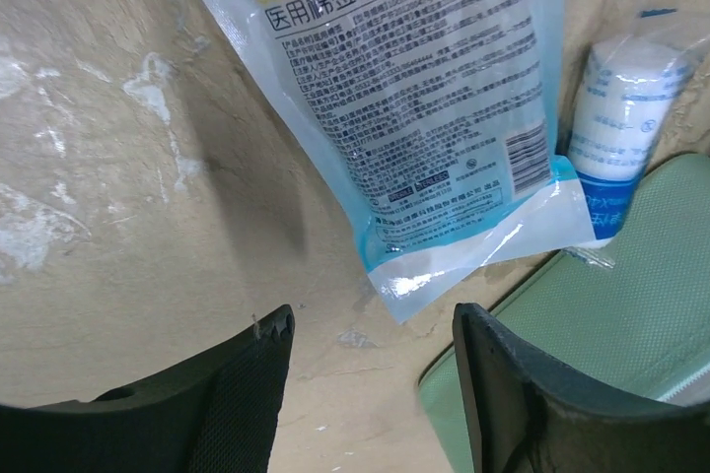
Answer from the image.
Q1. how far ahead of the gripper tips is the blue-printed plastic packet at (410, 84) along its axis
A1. 3.2 centimetres

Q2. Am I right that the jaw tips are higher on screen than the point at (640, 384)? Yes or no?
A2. yes

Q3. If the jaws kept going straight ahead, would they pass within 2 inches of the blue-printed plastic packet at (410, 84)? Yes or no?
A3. no

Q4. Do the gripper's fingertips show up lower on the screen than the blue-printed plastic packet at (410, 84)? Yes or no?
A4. yes

